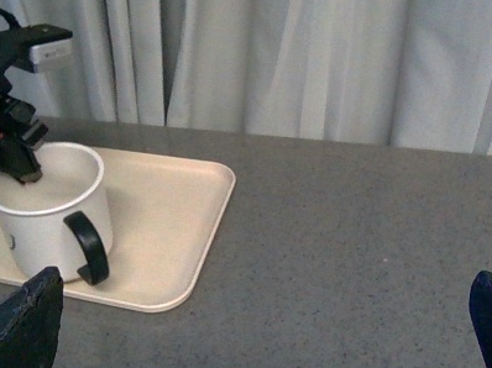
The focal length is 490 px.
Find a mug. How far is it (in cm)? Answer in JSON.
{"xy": [55, 217], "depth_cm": 37.9}
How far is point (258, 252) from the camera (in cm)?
46.7
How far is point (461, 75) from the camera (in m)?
0.552
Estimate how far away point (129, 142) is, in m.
0.655
